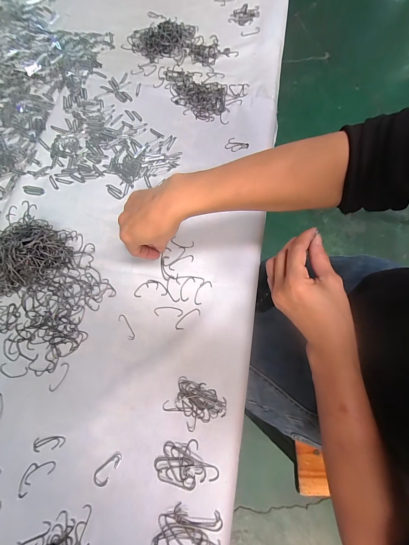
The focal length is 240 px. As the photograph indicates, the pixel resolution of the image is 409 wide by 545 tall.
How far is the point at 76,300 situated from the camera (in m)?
0.353

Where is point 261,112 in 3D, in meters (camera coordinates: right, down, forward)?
(0.109, -0.306, 0.464)

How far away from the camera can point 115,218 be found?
39.2 centimetres

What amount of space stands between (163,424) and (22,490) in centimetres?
17.3

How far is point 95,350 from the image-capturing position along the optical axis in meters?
0.331

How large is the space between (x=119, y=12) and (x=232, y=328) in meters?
0.748

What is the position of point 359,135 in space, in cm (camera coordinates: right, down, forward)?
(15.0, -13.3, 23.5)

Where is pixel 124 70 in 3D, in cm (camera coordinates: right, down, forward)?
(-16.4, -41.7, 50.0)

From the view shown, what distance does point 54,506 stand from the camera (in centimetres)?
27.7

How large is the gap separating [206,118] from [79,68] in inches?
11.37

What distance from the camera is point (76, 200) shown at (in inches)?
15.81

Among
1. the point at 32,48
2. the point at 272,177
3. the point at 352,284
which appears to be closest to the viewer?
the point at 272,177

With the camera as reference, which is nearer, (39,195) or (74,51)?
(39,195)

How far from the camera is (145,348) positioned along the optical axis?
330 mm

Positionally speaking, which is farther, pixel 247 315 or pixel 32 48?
pixel 32 48

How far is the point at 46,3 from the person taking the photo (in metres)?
0.566

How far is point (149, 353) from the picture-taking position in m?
0.328

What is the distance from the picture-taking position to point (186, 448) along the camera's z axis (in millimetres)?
292

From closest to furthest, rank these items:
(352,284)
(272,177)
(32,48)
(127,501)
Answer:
(272,177) < (127,501) < (352,284) < (32,48)

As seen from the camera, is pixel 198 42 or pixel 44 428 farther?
pixel 198 42

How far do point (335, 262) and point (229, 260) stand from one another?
0.813 feet

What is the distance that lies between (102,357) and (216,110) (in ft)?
1.545

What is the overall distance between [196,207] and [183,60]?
1.483ft
